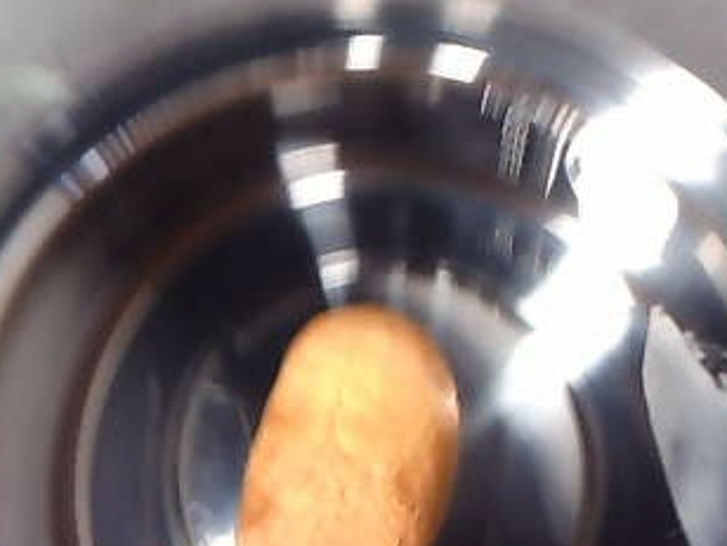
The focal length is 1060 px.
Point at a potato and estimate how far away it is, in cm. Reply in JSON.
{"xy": [355, 445], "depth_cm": 27.6}
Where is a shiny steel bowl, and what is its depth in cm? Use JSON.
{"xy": [482, 166], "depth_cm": 32.5}
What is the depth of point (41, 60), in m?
0.46
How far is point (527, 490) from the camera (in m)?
0.35
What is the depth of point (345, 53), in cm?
29.7
